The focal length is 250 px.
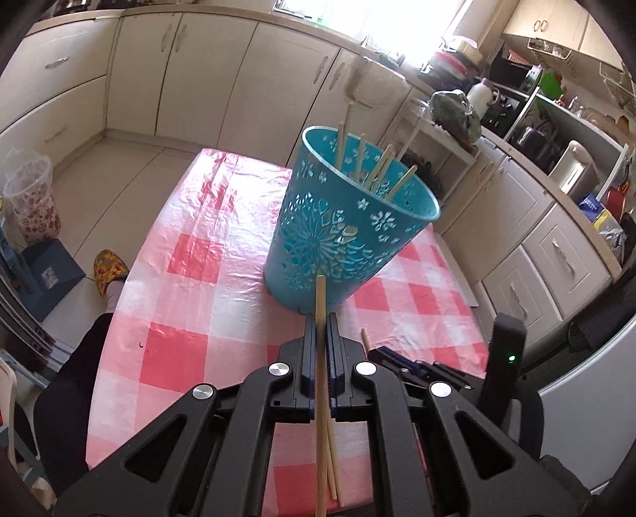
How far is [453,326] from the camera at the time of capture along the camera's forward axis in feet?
1.13

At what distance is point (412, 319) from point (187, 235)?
0.31 m

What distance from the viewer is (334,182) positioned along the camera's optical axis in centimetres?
14.8

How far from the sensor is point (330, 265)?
0.19 metres

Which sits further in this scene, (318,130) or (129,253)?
(129,253)

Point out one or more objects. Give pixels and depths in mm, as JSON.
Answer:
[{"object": "blue basket", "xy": [341, 238], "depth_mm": 172}, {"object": "chopstick", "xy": [320, 294], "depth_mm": 143}]

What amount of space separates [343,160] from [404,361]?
0.22 meters

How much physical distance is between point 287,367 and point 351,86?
108.3 centimetres

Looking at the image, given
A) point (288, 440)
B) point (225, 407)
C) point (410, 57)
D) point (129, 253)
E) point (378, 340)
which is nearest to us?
point (225, 407)

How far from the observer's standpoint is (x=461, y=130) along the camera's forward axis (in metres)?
0.76

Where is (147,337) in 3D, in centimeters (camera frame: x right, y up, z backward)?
(-14.5, -6.7, -16.5)

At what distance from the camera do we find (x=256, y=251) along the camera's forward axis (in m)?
0.29

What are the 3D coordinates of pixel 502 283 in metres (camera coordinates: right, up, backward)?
(0.688, -0.093, -0.708)

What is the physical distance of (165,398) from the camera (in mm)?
141

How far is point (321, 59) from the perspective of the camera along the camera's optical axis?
0.78 m

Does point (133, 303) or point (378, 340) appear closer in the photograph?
point (133, 303)

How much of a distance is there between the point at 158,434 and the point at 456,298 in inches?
18.69

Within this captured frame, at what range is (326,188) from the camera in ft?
0.50
